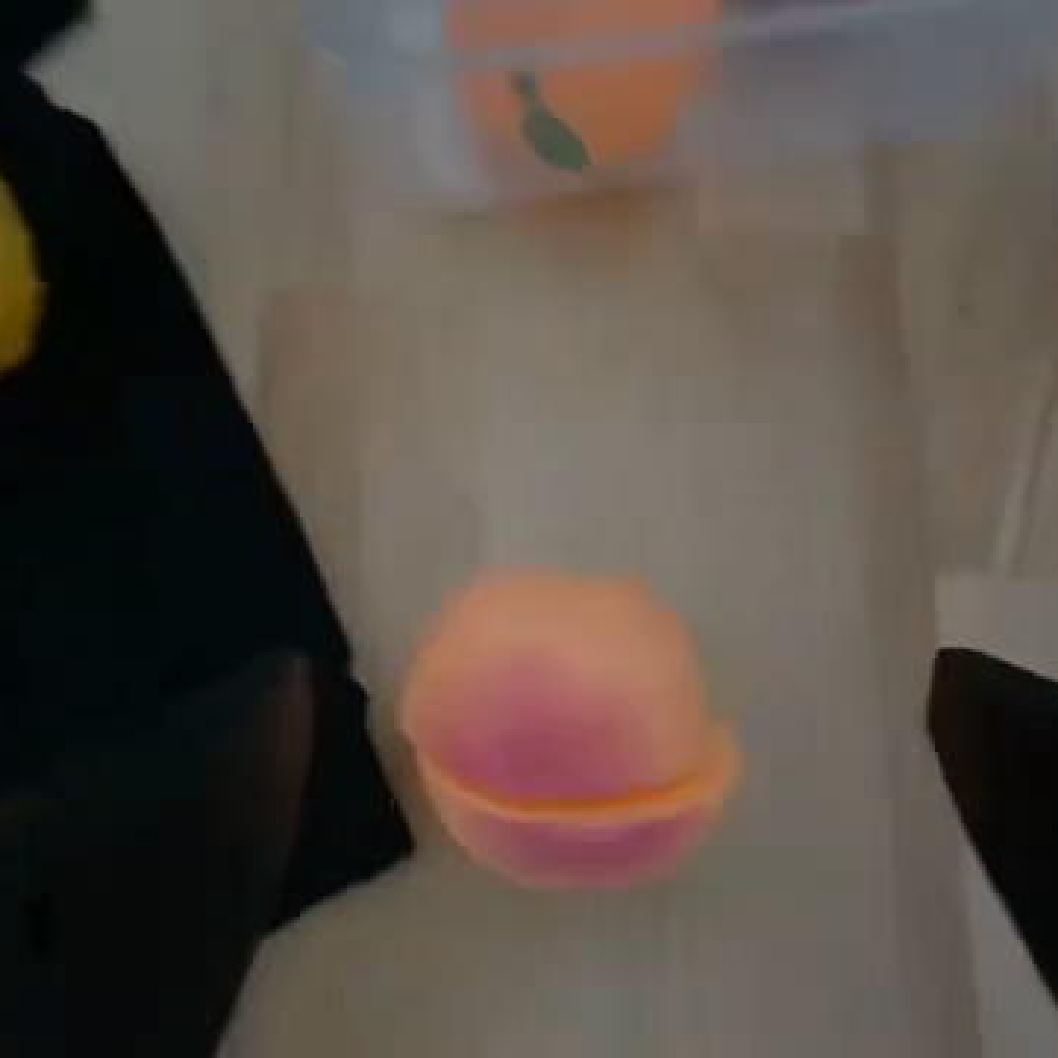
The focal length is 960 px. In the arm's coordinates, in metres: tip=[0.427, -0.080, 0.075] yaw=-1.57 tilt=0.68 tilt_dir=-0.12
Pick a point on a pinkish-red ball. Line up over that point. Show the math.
Pinkish-red ball: at (568, 730)
Where the gripper would land: (578, 745)
Error right in the image ≈ -0.002 m
Error up in the image ≈ 0.002 m
Image right, in the arm's axes = (cos(yaw), sin(yaw)) = (cos(-1.57), sin(-1.57)) = (0.001, -1.000)
Image up, in the arm's axes = (-sin(yaw), cos(yaw)) = (1.000, 0.001)
Move = error right * image right + error up * image up = -0.002 * (0.001, -1.000) + 0.002 * (1.000, 0.001) = (0.002, 0.002) m
Goal = tip + move = (0.427, -0.080) + (0.002, 0.002) = (0.429, -0.078) m
Distance to move = sqrt(0.002^2 + 0.002^2) = 0.003 m
Lined up already (within 0.02 m)? 0.003 < 0.02, so yes
